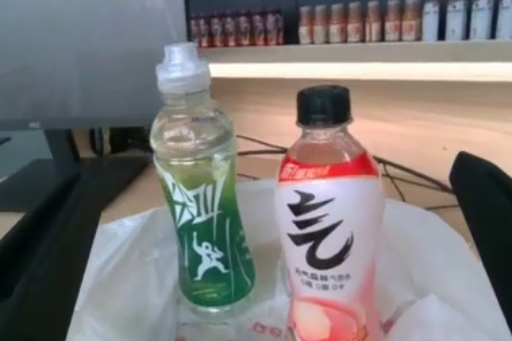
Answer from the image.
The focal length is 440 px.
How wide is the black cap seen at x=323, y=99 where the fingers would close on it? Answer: around 2.8 centimeters
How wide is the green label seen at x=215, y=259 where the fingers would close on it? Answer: around 5.2 centimeters
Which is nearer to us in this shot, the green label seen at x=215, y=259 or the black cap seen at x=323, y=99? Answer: the black cap
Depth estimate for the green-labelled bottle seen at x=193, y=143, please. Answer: around 32.4 centimeters
